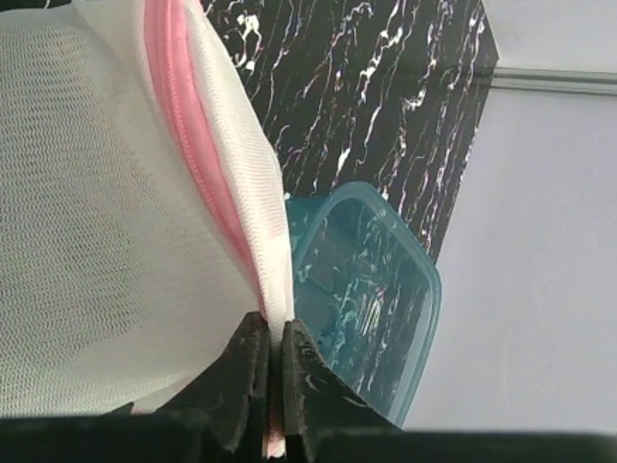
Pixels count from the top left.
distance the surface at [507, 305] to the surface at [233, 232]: 0.807 meters.
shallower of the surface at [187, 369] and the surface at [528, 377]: The surface at [187, 369].
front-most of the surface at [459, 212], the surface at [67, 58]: The surface at [67, 58].
